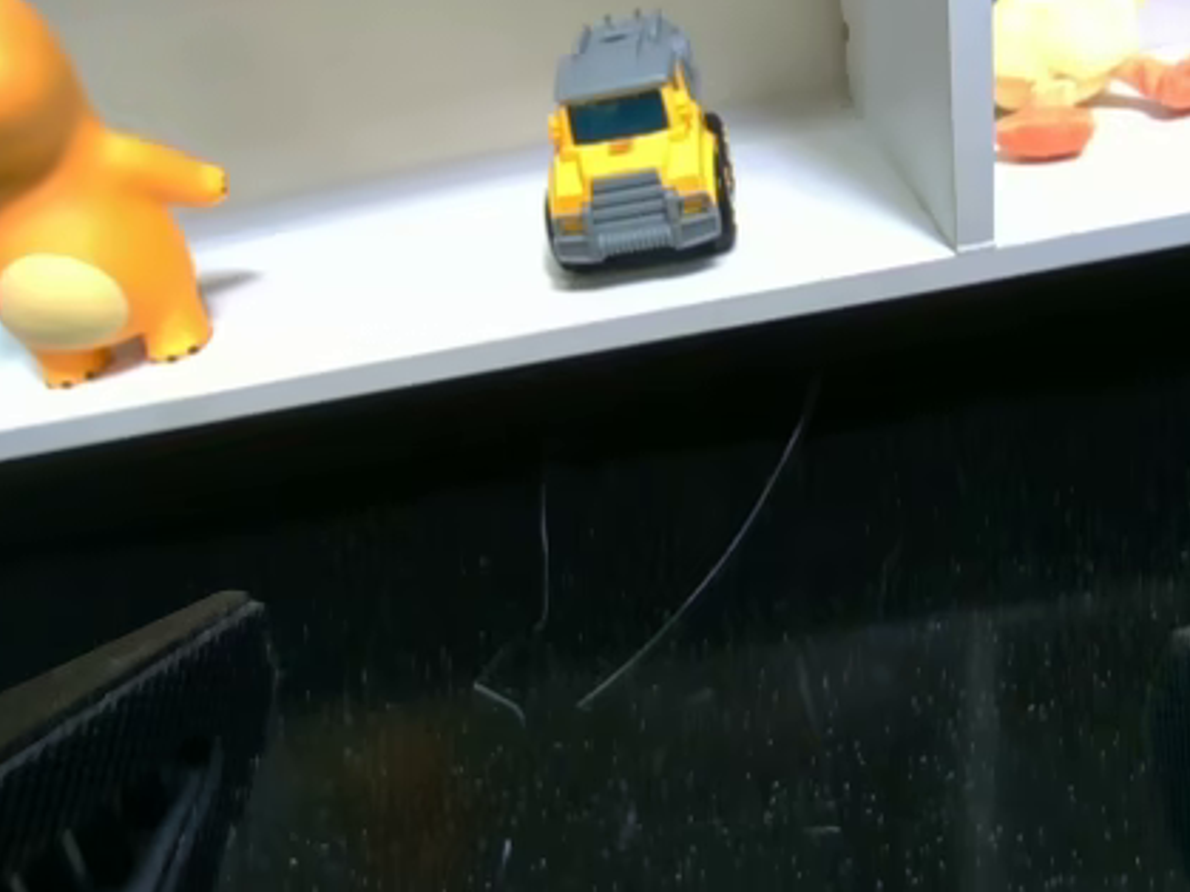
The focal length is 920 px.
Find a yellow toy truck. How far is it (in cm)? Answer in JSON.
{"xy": [643, 174], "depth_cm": 29.6}
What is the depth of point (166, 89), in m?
0.44
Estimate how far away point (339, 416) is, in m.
0.46
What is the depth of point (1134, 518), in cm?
30.4
